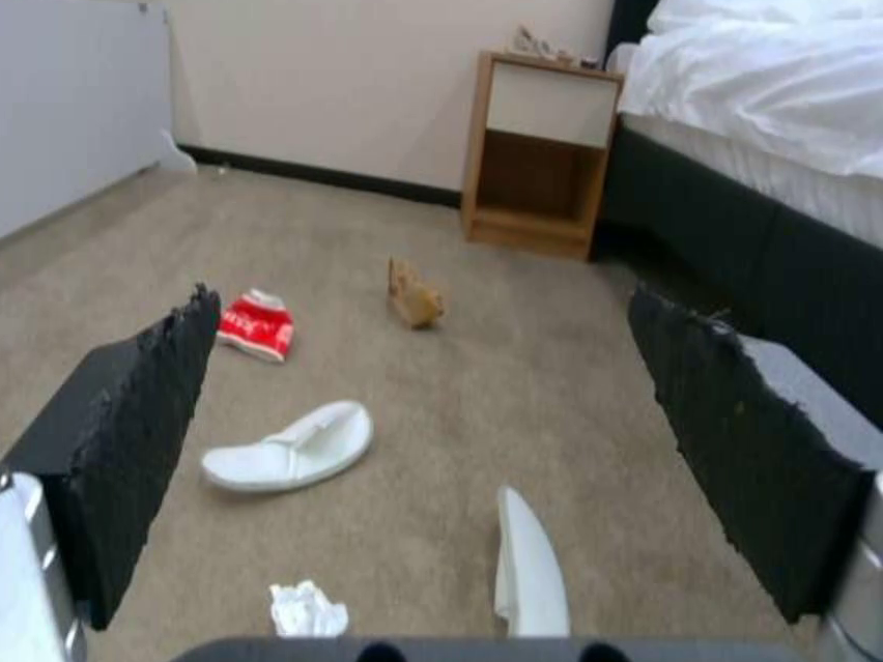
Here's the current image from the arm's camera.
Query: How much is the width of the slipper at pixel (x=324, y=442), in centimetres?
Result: 8.2 centimetres
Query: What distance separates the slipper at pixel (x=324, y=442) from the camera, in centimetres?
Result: 75.2 centimetres
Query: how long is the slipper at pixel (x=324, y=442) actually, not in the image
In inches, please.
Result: 9.4 inches
